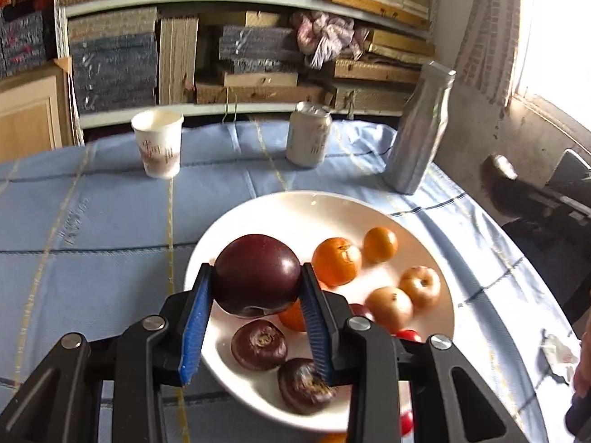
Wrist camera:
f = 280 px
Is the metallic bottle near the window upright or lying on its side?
The metallic bottle is standing upright.
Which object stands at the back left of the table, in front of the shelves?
A paper cup
Ranking the blue checked tabletop at <56, 221> and the smooth dark red plum at <256, 273> by distance from the camera, which comes out farther?
I think the blue checked tabletop.
2 centimeters: is the smooth dark red plum at <256, 273> wider than that? (yes/no)
yes
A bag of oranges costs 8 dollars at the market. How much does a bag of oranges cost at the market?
8 dollars
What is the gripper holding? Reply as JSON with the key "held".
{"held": "dark red round fruit"}
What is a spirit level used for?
A spirit level is used to check whether a surface is perfectly horizontal or vertical.
